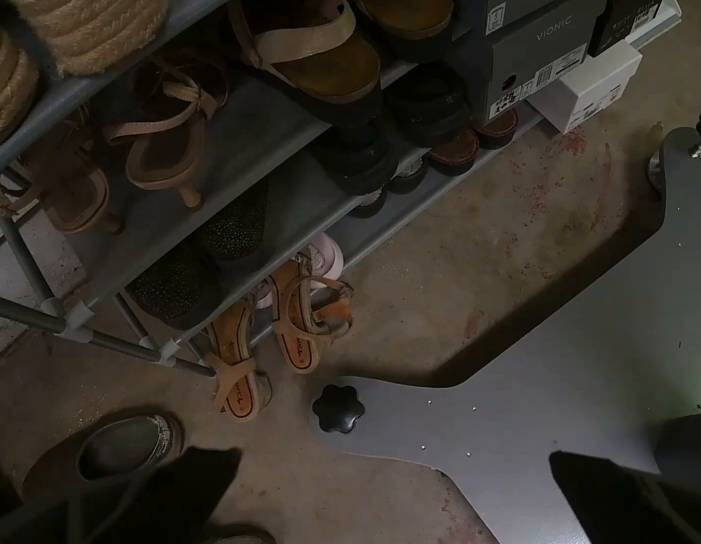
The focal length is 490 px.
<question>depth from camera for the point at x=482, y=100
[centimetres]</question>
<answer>That's 55.1 centimetres.</answer>
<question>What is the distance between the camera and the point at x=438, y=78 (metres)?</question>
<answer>0.546 metres or so.</answer>
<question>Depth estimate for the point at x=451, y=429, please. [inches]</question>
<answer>Approximately 23.4 inches.</answer>
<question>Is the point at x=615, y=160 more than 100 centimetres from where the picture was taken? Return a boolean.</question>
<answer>False</answer>
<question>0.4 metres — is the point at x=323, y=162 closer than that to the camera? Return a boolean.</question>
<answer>False</answer>
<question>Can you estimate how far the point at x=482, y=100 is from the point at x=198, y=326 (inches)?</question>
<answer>Estimated: 16.0 inches.</answer>
